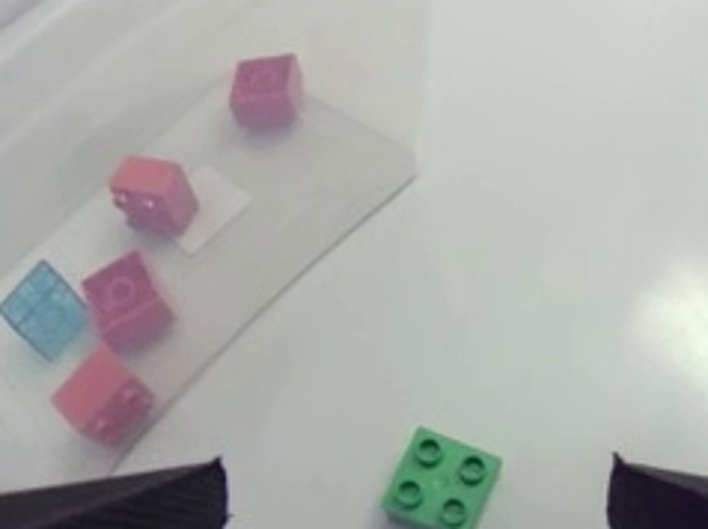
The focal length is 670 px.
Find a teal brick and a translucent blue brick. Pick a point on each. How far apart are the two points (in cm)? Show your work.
Teal brick: pixel (438, 488), depth ≈ 22.0 cm
Translucent blue brick: pixel (43, 310), depth ≈ 16.9 cm
Gap in the image plane ≈ 12.7 cm
Depth gap = 22.0 - 16.9 = 5.1 cm
Straight-line distance = √(gap in the image plane² + depth gap²) = √(12.7² + 5.1²) = 13.7 cm
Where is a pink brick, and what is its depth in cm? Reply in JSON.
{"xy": [150, 185], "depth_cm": 17.7}
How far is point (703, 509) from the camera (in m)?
0.074
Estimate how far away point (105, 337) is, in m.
0.200
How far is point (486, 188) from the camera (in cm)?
30.4
